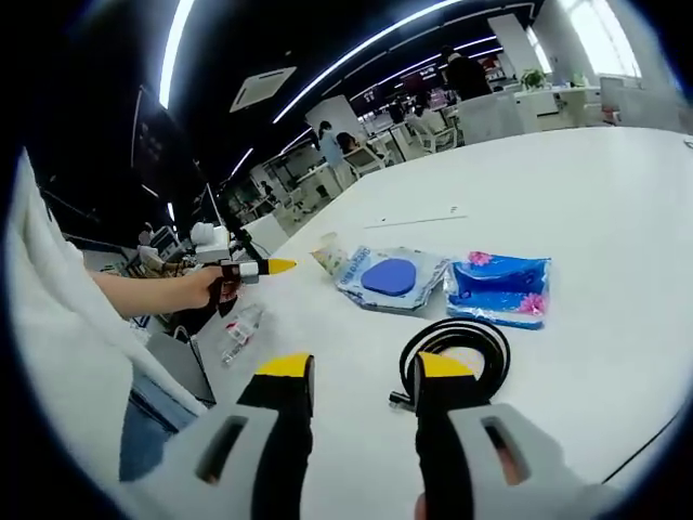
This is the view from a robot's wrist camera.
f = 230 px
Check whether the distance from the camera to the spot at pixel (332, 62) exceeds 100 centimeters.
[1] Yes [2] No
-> 1
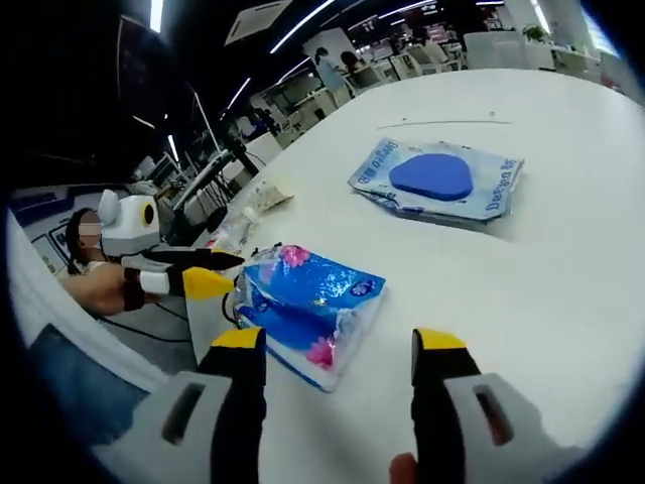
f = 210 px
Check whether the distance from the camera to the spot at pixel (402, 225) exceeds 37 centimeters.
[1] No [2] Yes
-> 1
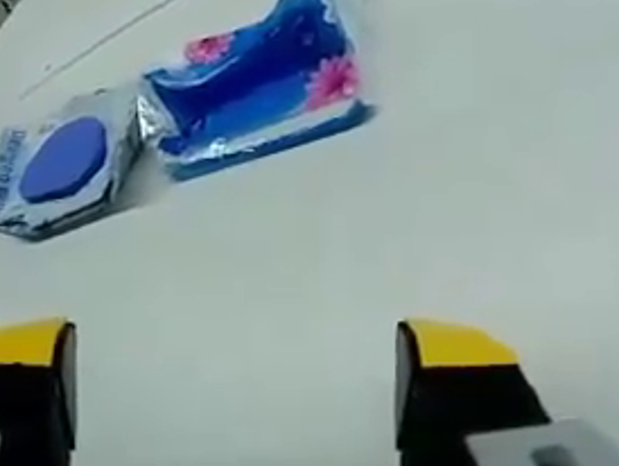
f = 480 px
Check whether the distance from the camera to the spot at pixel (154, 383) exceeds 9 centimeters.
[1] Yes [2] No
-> 1
